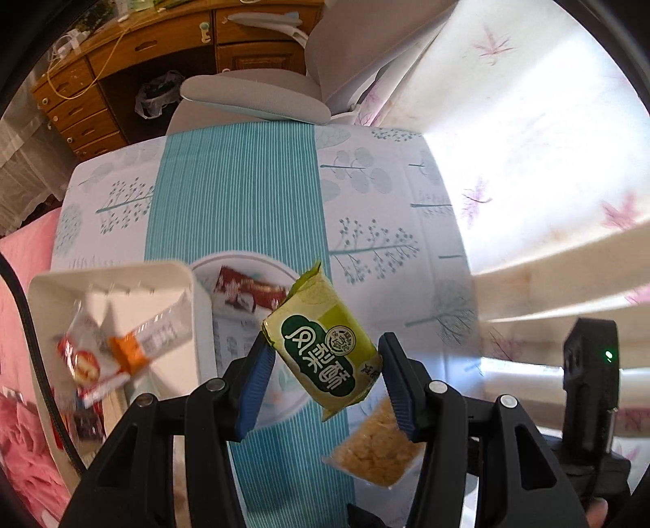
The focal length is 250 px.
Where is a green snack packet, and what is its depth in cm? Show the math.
Location: (323, 345)
Opposite edges: (287, 366), (356, 320)
Apparent size = sqrt((356 - 287)^2 + (366 - 320)^2) = 83 px
True size: about 3.6 cm
Distance = focal length * true size / apparent size = 250 * 3.6 / 83 = 10.8 cm
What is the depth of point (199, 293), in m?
0.200
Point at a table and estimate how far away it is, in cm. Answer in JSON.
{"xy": [244, 195], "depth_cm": 29.8}
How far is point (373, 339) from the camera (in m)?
0.292
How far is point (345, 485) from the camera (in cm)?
24.0
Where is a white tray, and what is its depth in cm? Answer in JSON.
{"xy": [110, 284], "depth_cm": 20.9}
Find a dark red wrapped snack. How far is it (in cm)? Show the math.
Location: (248, 291)
Opposite edges: (243, 309), (254, 279)
Apparent size = sqrt((254 - 243)^2 + (309 - 279)^2) = 32 px
True size: about 3.5 cm
Distance = focal length * true size / apparent size = 250 * 3.5 / 32 = 27.3 cm
